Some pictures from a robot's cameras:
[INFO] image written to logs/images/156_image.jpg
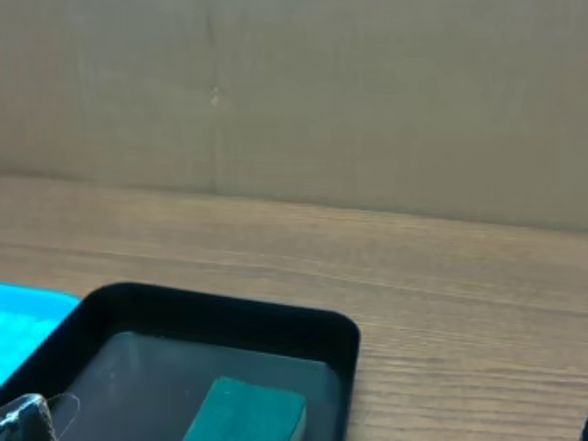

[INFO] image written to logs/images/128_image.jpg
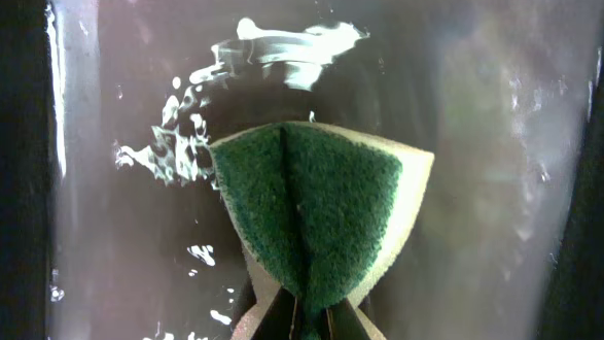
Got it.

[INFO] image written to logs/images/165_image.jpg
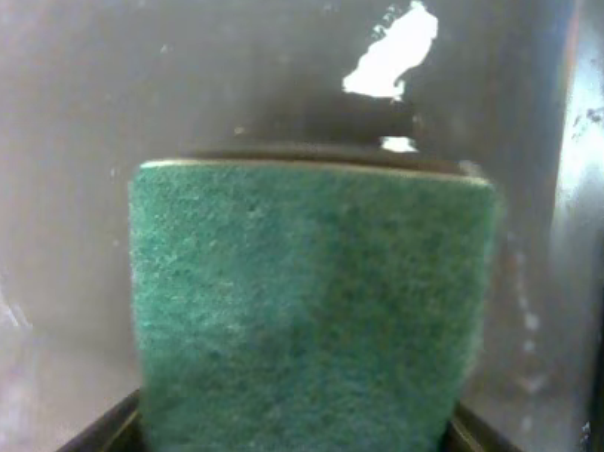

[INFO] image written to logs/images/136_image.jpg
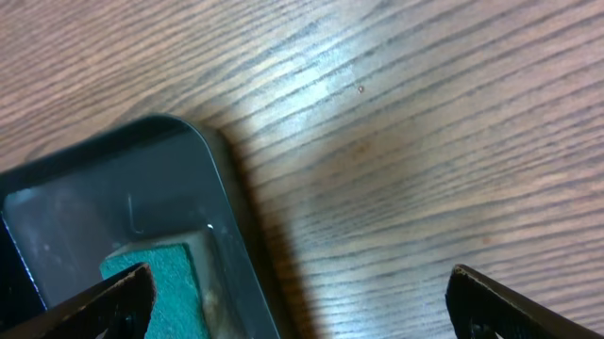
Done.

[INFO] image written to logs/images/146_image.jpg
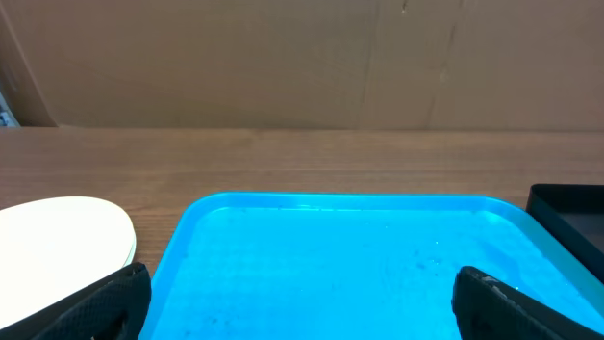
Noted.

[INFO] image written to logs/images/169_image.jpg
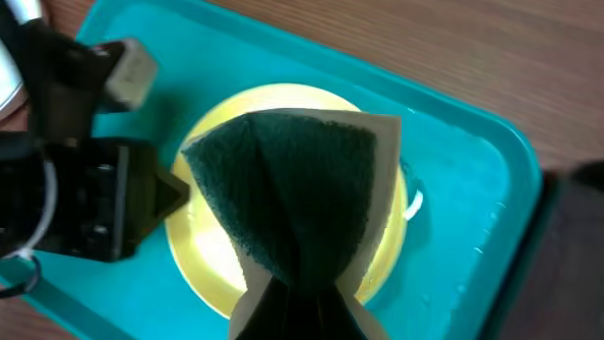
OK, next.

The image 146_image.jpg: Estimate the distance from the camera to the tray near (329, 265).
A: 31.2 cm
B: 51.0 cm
A
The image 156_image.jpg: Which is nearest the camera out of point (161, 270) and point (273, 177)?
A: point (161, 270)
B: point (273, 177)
A
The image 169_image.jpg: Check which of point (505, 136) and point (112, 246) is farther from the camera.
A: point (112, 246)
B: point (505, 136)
B
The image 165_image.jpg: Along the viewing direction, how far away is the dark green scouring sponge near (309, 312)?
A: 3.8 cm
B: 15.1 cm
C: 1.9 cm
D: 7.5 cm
D
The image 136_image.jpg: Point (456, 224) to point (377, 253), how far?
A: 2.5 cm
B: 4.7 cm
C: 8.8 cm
B
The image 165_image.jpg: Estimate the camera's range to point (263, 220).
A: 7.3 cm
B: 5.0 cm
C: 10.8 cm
A
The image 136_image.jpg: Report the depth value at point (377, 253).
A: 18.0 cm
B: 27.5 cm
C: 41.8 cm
A
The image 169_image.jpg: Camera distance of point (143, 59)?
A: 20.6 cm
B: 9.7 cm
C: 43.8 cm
A
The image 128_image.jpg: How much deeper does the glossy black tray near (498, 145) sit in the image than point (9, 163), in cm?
2.1 cm
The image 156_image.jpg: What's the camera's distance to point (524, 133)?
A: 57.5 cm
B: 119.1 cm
A
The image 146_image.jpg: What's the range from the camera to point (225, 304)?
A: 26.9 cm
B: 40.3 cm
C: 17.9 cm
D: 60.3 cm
A
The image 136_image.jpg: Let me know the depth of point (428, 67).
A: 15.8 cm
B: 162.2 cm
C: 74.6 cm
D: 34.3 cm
A
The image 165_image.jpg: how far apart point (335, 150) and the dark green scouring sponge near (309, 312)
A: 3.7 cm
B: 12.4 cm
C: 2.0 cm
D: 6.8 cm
A
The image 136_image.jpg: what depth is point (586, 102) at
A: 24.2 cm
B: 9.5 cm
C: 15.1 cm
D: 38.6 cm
C
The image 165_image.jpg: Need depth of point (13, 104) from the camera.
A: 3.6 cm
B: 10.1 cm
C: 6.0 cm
B
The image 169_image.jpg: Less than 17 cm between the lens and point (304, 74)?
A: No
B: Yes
A
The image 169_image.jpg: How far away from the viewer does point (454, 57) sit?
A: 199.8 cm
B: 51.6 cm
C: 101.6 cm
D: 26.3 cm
D
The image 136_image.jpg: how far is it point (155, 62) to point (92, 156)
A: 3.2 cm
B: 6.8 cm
B
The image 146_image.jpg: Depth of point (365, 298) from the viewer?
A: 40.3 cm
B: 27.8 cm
B
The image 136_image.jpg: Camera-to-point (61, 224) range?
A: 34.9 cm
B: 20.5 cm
B
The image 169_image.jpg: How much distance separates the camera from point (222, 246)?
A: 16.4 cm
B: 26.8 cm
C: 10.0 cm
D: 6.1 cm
B
